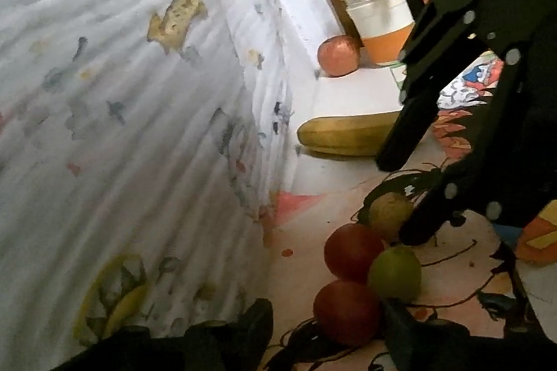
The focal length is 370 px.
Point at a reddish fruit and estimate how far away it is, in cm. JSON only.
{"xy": [338, 55], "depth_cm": 49.4}
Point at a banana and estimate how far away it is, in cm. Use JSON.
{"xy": [347, 136], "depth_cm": 28.7}
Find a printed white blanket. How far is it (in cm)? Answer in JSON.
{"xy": [71, 121], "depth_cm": 8.7}
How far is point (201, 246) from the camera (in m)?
0.134
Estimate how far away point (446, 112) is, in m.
0.301
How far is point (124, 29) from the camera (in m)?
0.115
